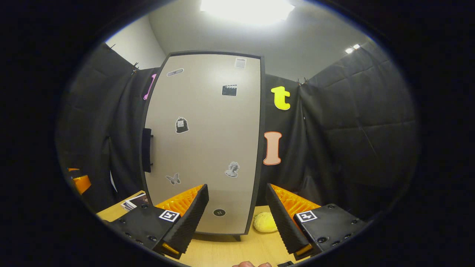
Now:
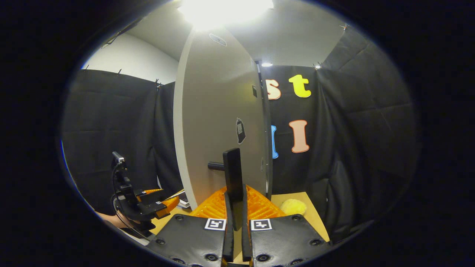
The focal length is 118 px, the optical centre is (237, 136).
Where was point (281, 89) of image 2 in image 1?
hidden
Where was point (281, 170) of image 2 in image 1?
hidden
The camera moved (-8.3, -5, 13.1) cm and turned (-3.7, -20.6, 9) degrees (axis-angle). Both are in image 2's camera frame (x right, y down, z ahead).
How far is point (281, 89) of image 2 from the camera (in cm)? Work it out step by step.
Match in image 1: hidden, so can't triangulate
Estimated depth ≈ 55.6 cm
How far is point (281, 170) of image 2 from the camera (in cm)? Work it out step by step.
Match in image 1: hidden, so can't triangulate
Estimated depth ≈ 57.7 cm
